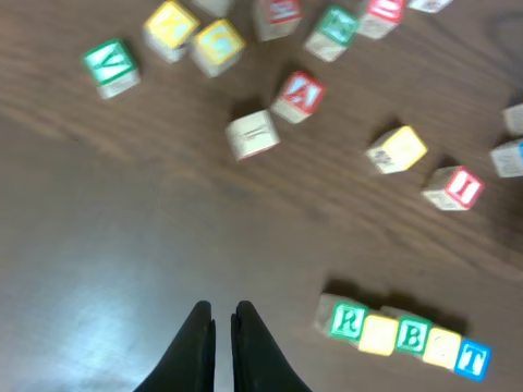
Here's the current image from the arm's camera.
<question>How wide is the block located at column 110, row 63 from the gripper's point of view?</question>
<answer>33 mm</answer>
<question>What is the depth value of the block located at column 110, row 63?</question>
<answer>277 mm</answer>
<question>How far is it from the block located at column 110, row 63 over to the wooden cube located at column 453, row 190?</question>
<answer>311 mm</answer>
